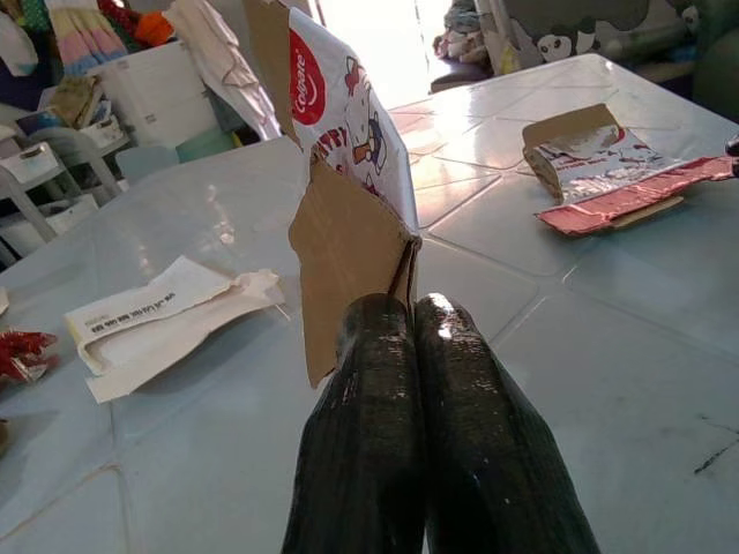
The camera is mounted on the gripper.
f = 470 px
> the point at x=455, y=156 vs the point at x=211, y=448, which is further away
I think the point at x=455, y=156.
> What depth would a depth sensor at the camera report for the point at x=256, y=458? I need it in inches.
Its depth is about 7.9 inches.
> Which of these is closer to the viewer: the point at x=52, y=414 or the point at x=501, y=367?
The point at x=501, y=367, I think.
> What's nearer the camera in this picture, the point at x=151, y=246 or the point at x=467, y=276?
The nearer one is the point at x=467, y=276.
